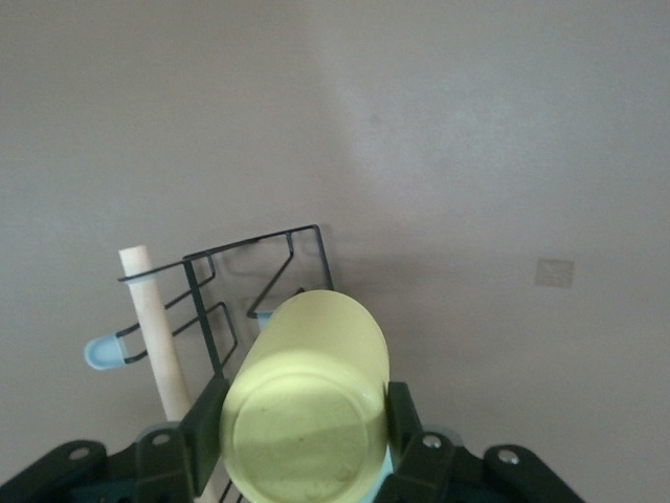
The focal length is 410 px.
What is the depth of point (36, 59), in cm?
37.7
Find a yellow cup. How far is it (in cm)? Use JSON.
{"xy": [309, 408], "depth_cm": 12.9}
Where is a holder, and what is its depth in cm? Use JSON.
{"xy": [262, 274], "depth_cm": 37.4}
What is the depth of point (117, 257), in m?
0.39
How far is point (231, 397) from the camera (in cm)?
13.2
